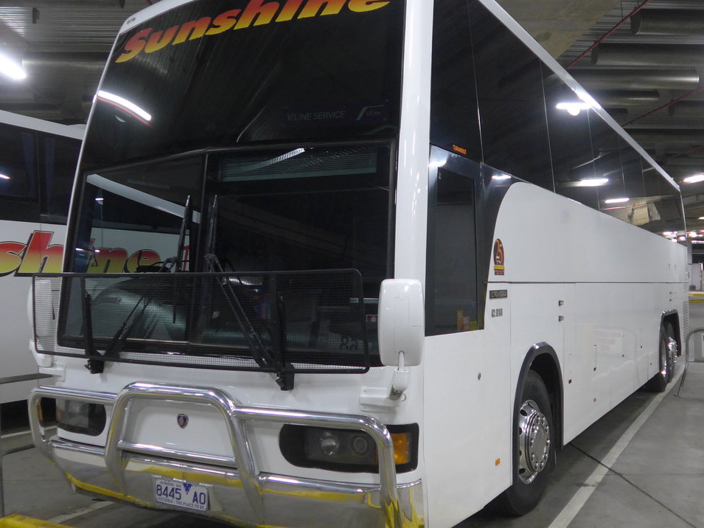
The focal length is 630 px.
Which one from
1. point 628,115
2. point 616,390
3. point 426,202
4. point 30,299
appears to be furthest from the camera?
point 628,115

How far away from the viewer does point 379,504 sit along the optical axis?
2.99 metres

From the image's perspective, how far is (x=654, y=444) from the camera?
23.6ft

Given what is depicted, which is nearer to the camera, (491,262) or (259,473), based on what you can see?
(259,473)

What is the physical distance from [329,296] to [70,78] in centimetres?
1357

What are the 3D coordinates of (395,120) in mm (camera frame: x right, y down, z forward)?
(224, -739, 3227)

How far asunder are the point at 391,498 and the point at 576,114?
461 centimetres

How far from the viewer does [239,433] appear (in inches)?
126

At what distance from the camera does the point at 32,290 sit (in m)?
4.03

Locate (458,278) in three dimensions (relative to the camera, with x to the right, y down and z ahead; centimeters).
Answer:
(61, 8, 364)

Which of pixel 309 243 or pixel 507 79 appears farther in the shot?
pixel 507 79

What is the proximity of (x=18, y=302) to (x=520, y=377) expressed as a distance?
6359mm

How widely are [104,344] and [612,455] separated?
5.43 metres

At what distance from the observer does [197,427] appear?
3.43 metres

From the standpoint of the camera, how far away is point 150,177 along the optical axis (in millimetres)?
3916

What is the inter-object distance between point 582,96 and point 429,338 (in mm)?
4391

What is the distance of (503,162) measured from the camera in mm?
4398

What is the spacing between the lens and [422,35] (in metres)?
3.31

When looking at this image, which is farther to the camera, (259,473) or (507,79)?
(507,79)

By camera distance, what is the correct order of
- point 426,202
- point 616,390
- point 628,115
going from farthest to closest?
point 628,115 → point 616,390 → point 426,202

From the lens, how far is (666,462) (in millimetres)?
6458

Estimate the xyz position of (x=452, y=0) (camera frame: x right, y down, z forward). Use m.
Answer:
(0.60, -1.57, 3.73)

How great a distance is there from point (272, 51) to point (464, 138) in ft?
4.12
